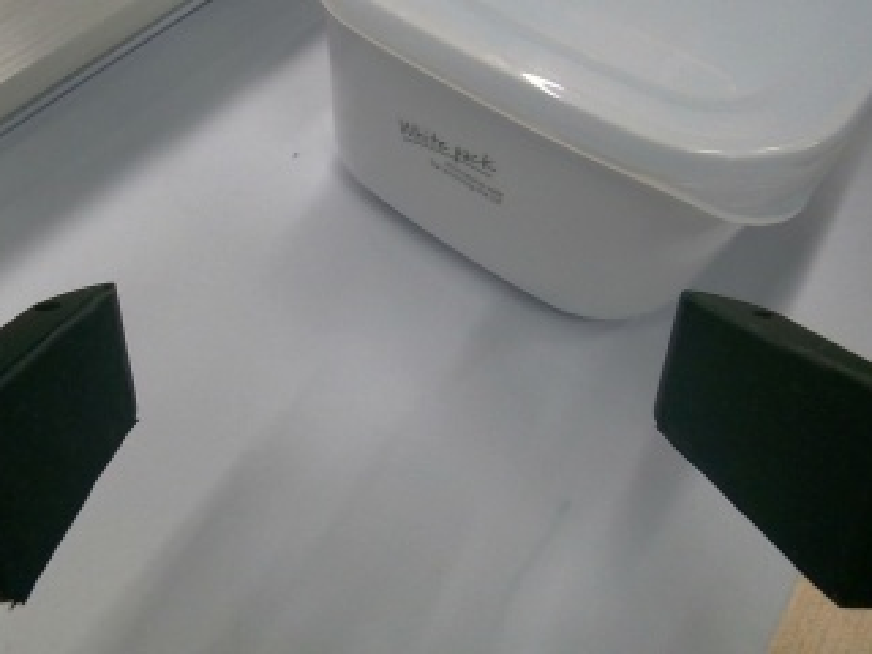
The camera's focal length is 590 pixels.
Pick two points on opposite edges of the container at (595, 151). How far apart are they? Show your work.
Physical span ≈ 10.7 cm
Edge pixels: (341, 159), (832, 159)
Span in the image = 832 - 341 = 491 px
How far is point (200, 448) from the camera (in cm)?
13.6
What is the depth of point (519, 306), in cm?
15.5
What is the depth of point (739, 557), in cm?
12.4
